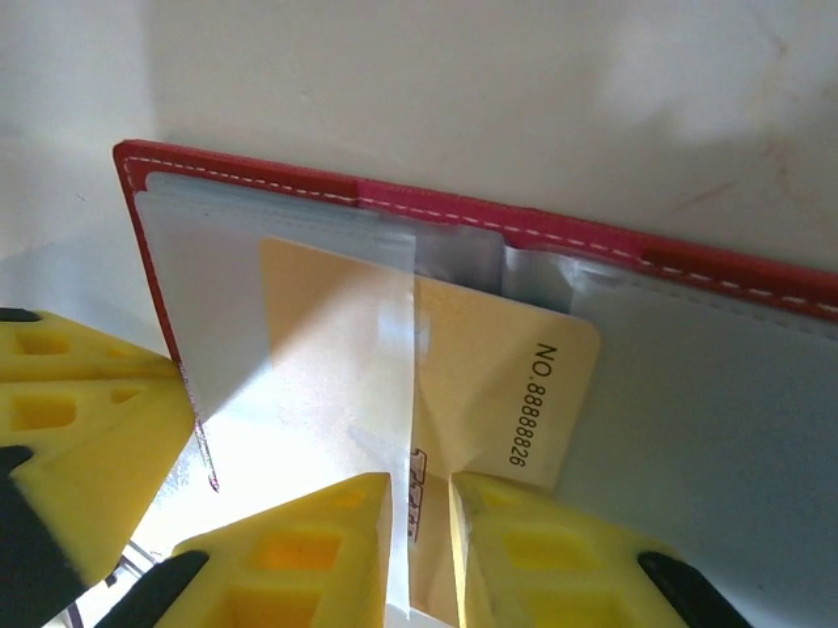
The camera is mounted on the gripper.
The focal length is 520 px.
Query: right or left: where does the tan-yellow card located at (485, 366) have to go to get to the card holder located at (681, 268)?
Result: right
Query: Down or up — which way should the gripper shift in the frame to approach the card holder located at (681, 268)?
Result: up
Query: So the gripper's too close to the tan-yellow card located at (485, 366) — which way should it move in the image, up or down?
Result: down
